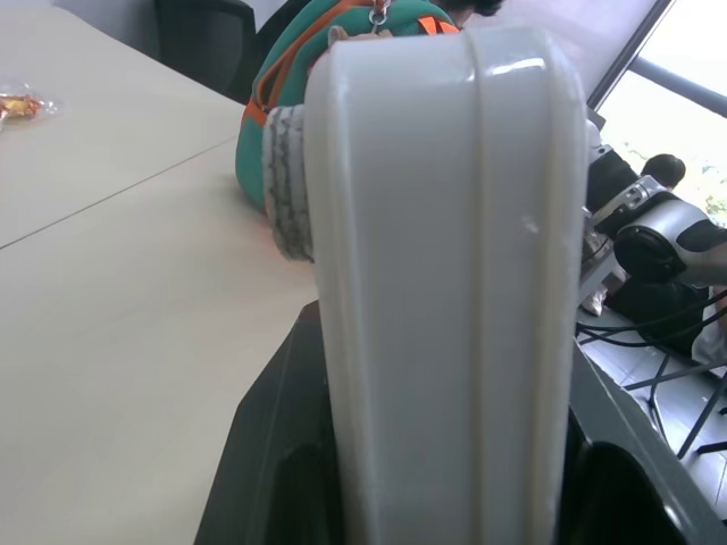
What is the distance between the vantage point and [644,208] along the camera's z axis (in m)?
0.351

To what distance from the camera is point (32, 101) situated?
1.446ft

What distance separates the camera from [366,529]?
0.201 feet

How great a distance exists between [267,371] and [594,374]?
5.1 centimetres

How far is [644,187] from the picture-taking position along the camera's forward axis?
0.353m

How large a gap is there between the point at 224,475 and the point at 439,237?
40 millimetres

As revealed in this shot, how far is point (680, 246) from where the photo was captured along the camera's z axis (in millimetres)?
335

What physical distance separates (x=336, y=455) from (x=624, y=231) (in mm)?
365

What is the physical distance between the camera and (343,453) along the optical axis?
0.060m

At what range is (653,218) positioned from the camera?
1.133 feet

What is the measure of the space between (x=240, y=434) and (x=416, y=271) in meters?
0.031

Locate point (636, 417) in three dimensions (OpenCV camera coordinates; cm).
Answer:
(4.0, 2.1, 6.5)

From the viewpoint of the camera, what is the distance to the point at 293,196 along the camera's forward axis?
6.3 centimetres

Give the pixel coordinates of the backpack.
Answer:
(284, 91)

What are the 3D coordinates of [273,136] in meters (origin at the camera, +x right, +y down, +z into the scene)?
(-0.013, -0.019, 0.063)
